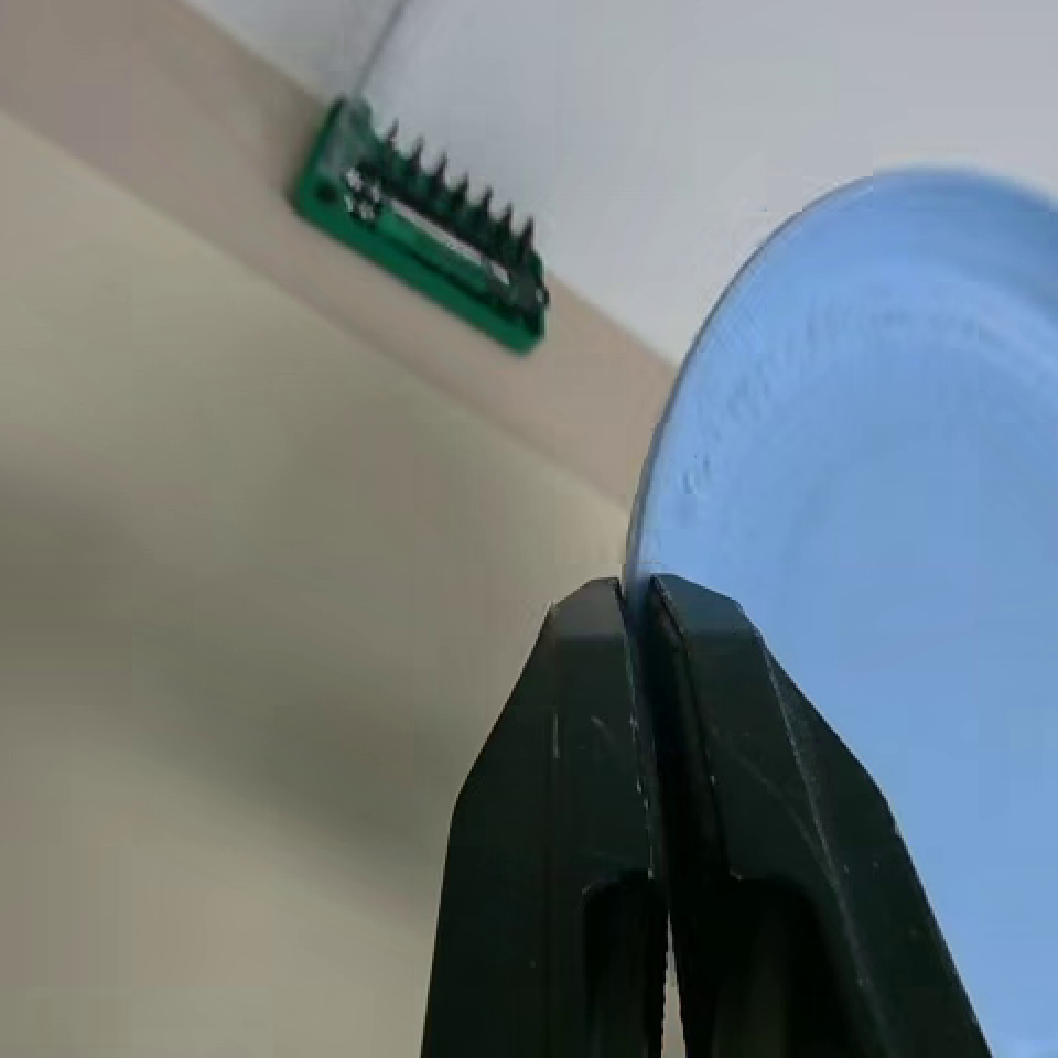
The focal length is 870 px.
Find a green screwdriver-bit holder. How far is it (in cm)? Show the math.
Location: (428, 219)
Edge pixels: (313, 144), (548, 301)
Span in pixels = sqrt((548 - 313)**2 + (301 - 144)**2) = 283 px
Physical span ~ 14.6 cm
Distance = focal length * physical span / span in pixels = 870 * 14.6 / 283 = 44.9 cm
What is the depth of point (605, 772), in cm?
6.6
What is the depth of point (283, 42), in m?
0.470
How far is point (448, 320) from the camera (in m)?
0.447
